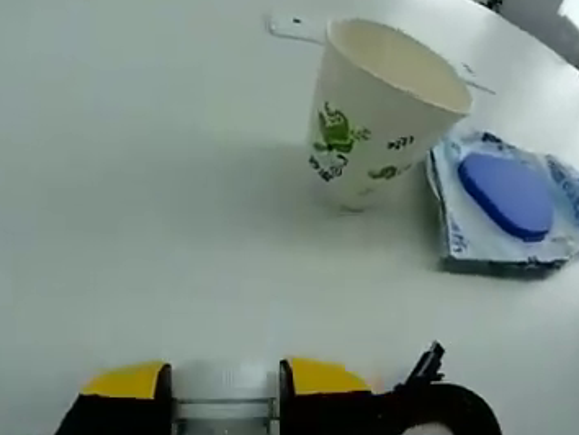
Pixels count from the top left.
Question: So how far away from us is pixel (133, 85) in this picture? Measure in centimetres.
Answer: 21.2 centimetres.

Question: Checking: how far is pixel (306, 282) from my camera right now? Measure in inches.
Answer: 6.5 inches.

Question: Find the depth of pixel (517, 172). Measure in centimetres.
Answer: 25.4 centimetres.

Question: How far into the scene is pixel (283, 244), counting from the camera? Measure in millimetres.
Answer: 173 millimetres.

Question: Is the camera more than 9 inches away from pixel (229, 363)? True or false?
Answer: False.

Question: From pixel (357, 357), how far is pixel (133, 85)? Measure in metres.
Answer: 0.220 metres.

